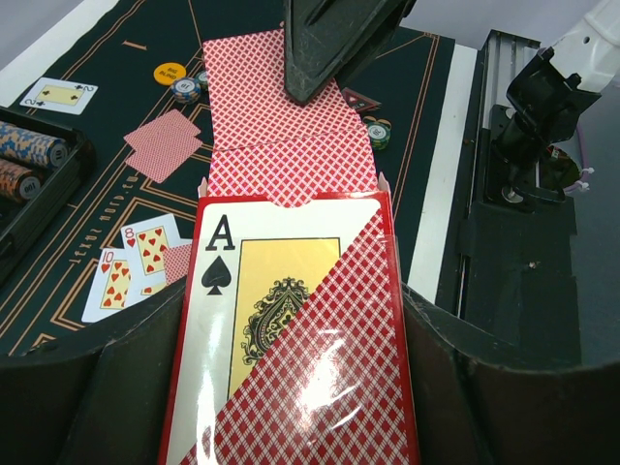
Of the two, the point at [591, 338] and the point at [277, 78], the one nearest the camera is the point at [277, 78].
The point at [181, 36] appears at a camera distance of 641 mm.
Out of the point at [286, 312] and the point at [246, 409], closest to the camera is the point at [246, 409].
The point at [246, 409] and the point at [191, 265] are 50 mm apart.
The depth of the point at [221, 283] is 114 mm.
